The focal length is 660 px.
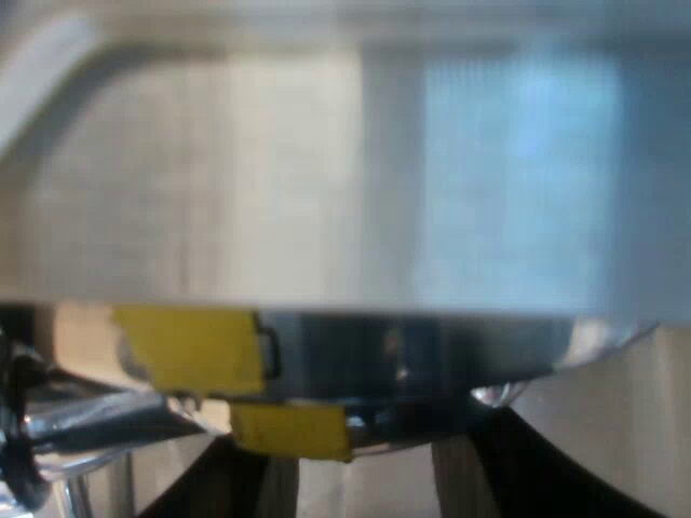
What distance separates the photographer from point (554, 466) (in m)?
0.07

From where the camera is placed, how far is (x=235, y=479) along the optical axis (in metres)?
0.08

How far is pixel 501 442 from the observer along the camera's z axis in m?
0.08

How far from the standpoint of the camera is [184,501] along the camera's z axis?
0.07m

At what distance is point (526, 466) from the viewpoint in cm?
7.6

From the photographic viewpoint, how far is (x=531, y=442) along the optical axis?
0.260ft
